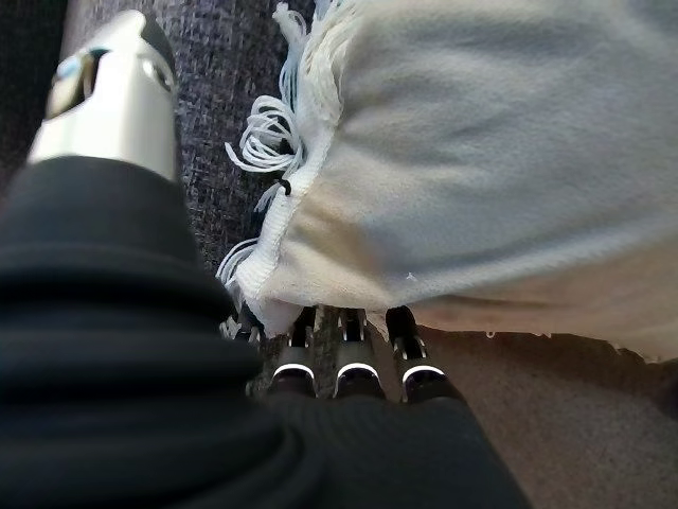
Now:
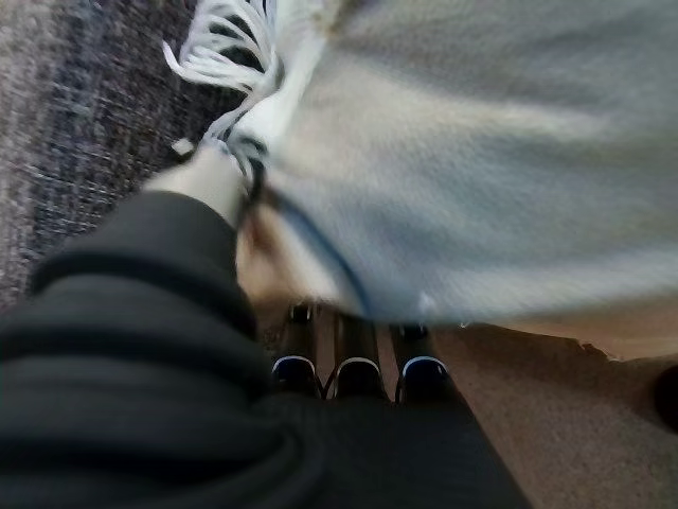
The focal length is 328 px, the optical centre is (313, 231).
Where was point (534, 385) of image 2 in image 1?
[561, 384]
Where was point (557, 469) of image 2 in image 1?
[585, 464]
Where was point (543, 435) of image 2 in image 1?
[571, 432]
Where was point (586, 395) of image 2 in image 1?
[613, 393]
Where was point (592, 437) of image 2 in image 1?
[619, 434]
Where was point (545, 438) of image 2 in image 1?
[572, 435]
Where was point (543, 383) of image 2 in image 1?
[571, 382]
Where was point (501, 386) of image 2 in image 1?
[529, 384]
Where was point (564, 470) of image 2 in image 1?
[591, 465]
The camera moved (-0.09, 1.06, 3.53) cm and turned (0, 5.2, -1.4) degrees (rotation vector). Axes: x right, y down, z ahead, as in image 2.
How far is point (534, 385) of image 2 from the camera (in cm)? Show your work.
In image 1: (561, 384)
Lens distortion: small
With the camera's turn undone = (561, 384) rotated by (0, -5.2, 1.4) degrees = (514, 380)
Shift in x = 514 - 534 = -20 px
Pixels from centre = 514 - 313 = 201 px
Depth = (focal length · move right - pixels from centre · move ahead) / shift = (328 · (-0.09) - 201 · 3.53) / (-20) = (-29.52 - 709.53) / (-20) = -739.05 / (-20) = 37.0 cm
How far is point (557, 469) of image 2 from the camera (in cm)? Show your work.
In image 1: (585, 464)
Lens distortion: small
With the camera's turn undone = (585, 464) rotated by (0, -5.2, 1.4) degrees = (533, 455)
Shift in x = 533 - 557 = -24 px
Pixels from centre = 533 - 313 = 220 px
Depth = (focal length · move right - pixels from centre · move ahead) / shift = (328 · (-0.09) - 220 · 3.53) / (-24) = (-29.52 - 776.6) / (-24) = -806.12 / (-24) = 33.6 cm
